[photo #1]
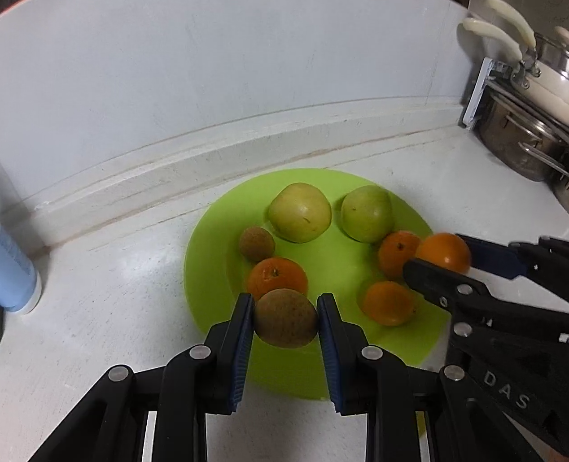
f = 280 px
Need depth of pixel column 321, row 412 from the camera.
Depth: 6.1 inches.
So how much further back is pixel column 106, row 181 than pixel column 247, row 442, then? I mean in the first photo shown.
Roughly 3.7 inches farther from the camera.
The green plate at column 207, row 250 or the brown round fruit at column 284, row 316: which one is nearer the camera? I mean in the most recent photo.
I'd say the brown round fruit.
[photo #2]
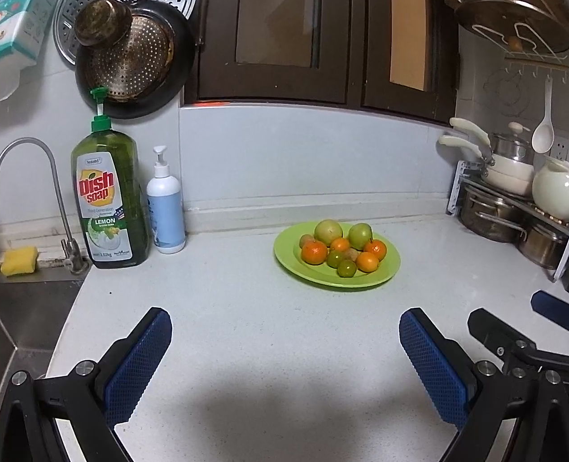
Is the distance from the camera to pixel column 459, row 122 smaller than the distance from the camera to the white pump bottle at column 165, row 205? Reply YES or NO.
NO
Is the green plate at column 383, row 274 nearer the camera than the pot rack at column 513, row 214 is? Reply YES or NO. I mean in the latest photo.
YES
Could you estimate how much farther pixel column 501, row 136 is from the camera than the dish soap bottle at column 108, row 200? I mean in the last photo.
By about 6.7 inches.
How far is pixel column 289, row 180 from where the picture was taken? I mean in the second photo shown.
22.4 inches or so.
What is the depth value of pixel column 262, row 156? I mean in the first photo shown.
12.0 inches, roughly.
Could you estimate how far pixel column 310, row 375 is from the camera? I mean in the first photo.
I'd say 6.2 inches.
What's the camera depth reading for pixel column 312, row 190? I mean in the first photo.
Roughly 8.7 inches.
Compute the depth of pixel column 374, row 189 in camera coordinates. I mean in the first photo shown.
8.7 inches or so.
